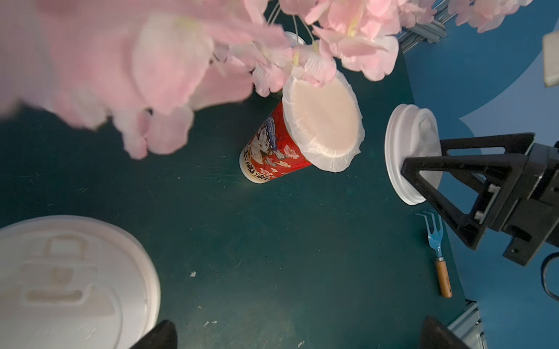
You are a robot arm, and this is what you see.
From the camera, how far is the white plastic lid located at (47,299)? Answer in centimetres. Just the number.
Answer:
12.2
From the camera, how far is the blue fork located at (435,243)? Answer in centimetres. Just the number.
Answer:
52.8
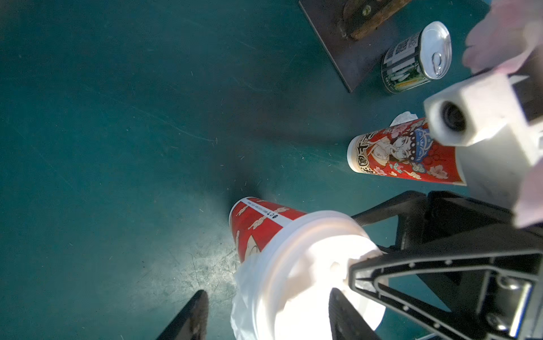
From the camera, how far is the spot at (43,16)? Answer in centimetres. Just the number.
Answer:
17.9
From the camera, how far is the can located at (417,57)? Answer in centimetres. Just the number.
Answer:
27.6
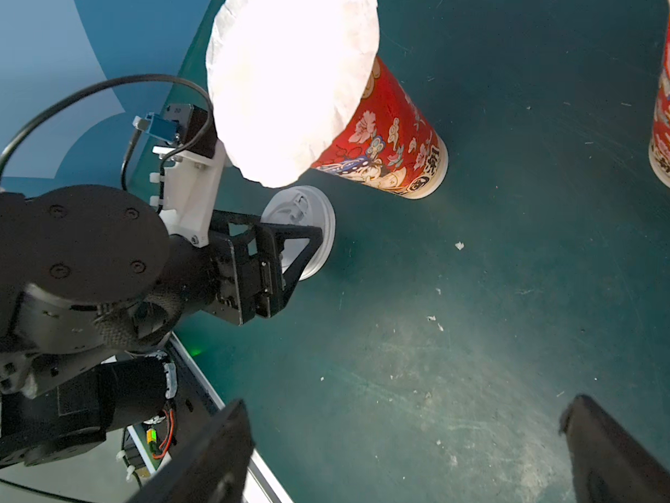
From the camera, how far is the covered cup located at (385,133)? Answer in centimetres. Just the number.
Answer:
21.0
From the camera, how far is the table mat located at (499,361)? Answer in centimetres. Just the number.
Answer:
26.3
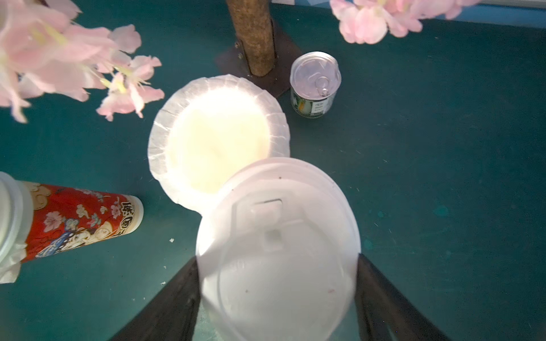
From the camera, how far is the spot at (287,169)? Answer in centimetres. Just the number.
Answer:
9.4
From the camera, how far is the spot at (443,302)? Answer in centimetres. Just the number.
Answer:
26.5
